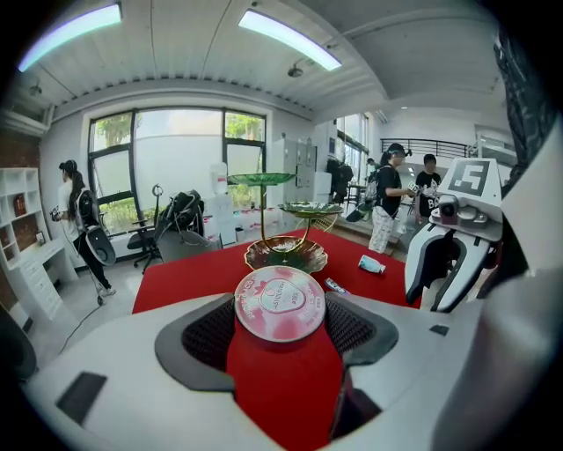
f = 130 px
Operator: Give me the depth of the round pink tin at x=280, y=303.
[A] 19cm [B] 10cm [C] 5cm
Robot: B
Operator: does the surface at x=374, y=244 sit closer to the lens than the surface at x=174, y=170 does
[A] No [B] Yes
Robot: B
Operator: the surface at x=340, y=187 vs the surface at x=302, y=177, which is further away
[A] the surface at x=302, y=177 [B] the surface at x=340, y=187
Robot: B
